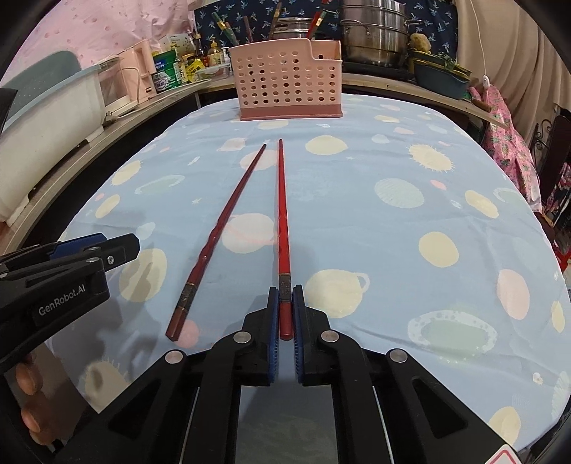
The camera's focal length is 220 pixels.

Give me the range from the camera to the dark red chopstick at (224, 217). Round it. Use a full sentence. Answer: The camera is 18 centimeters from the dark red chopstick at (224, 217).
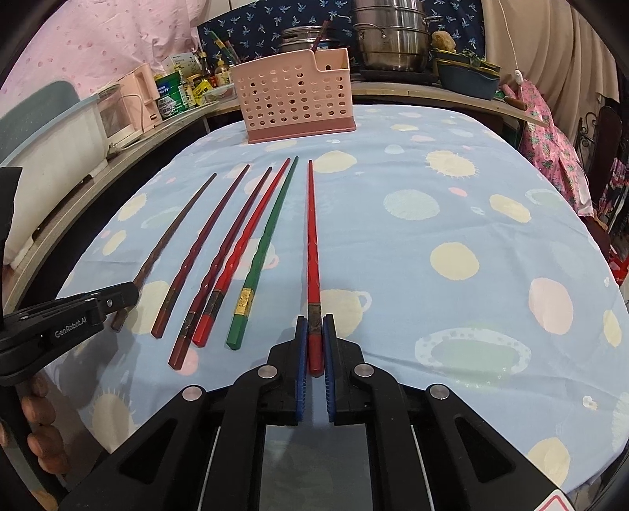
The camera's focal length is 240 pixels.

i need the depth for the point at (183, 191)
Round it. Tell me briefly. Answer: Around 29 centimeters.
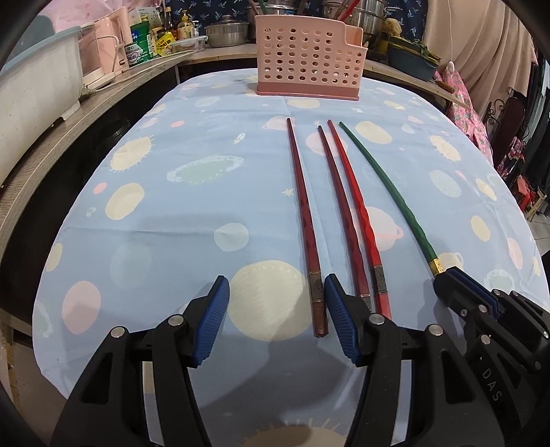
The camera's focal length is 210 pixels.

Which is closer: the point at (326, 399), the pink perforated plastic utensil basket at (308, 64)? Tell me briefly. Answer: The closer one is the point at (326, 399).
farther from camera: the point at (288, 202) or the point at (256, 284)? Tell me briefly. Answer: I'd go with the point at (288, 202).
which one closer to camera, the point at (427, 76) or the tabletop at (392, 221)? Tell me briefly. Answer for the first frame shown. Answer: The tabletop at (392, 221) is nearer the lens.
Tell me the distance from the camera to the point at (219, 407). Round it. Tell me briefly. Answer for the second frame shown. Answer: 6 centimeters from the camera.
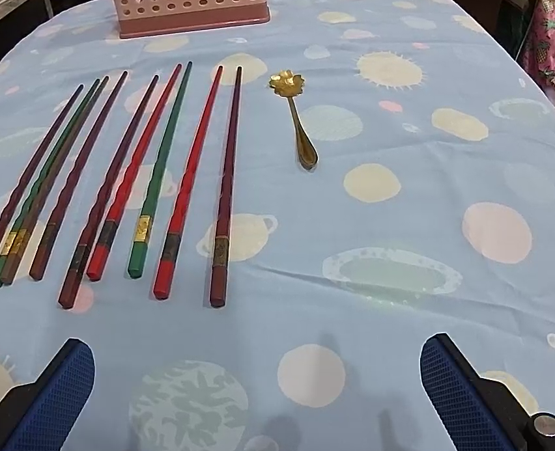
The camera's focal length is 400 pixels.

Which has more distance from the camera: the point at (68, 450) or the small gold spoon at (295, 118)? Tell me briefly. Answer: The small gold spoon at (295, 118) sits farther back.
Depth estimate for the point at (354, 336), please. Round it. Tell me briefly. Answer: Looks like 18 centimeters.
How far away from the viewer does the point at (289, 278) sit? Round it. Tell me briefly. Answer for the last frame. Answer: The point at (289, 278) sits about 21 centimeters away.
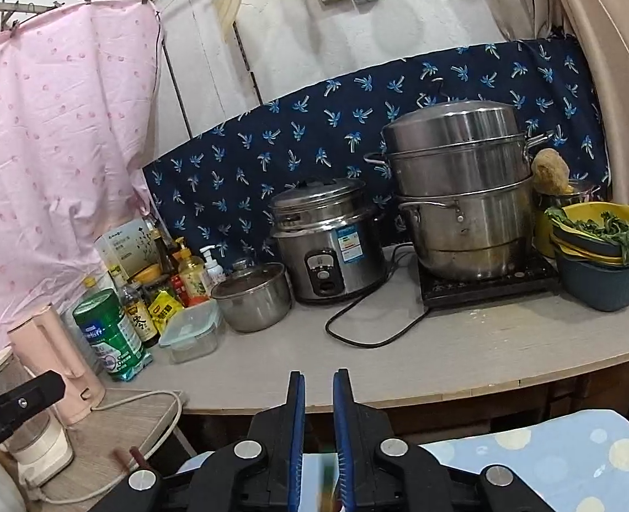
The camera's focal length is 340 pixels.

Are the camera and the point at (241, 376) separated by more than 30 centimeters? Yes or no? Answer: Yes
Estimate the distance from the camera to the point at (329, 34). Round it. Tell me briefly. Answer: Roughly 91 centimeters.
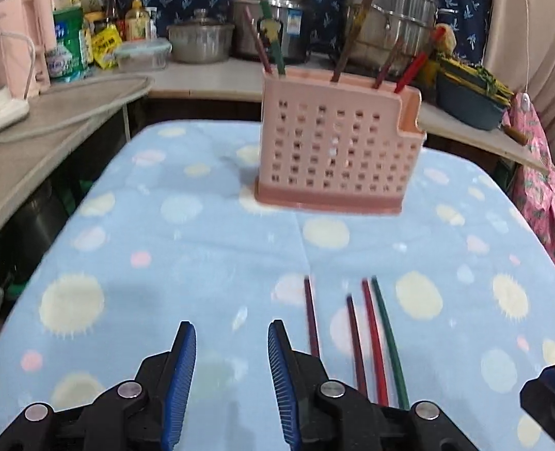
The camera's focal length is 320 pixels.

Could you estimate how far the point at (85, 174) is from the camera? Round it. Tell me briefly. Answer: The depth is 59 centimeters.
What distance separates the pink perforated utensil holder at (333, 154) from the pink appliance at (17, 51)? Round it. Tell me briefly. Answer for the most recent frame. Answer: It's about 60 centimeters.
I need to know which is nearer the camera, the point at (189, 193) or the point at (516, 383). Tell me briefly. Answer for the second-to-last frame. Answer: The point at (516, 383) is the nearer one.
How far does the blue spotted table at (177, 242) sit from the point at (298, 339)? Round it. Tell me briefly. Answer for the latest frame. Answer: Best guess: 15 centimeters.
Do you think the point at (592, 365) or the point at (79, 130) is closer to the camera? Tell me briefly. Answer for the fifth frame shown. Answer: It looks like the point at (592, 365) is nearer.
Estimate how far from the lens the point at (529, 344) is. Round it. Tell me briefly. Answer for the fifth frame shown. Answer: Approximately 45 centimeters.
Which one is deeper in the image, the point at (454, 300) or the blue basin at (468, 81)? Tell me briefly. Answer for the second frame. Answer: The blue basin at (468, 81) is further away.
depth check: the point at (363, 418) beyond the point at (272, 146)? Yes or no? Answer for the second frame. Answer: No
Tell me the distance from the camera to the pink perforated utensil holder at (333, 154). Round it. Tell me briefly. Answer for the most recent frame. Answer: I'd say 33 centimeters.
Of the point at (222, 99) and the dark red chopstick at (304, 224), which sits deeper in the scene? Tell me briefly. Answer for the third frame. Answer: The point at (222, 99) sits farther back.
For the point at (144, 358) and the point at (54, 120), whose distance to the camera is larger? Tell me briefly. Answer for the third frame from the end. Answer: Farther: the point at (54, 120)
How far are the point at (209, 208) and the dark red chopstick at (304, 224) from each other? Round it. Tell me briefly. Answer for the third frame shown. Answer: About 7 centimeters, straight-line.
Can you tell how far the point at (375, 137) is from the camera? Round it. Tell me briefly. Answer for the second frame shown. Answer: I'd estimate 31 centimeters.
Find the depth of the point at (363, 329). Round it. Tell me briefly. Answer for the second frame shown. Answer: Approximately 13 centimeters.
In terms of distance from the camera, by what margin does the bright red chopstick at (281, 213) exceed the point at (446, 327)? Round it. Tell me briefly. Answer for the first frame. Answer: 7 centimeters.
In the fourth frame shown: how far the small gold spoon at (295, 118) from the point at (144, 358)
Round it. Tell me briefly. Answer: 20 centimeters or so.
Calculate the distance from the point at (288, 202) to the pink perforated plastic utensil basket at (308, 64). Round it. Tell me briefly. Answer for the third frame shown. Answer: About 26 centimeters, straight-line.
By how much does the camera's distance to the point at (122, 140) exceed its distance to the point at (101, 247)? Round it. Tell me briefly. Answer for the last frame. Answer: I'd say 33 centimeters.
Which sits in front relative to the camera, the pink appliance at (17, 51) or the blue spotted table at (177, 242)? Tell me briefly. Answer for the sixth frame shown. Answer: The blue spotted table is closer to the camera.
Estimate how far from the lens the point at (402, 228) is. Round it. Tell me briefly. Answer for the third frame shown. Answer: 15 centimeters, roughly.
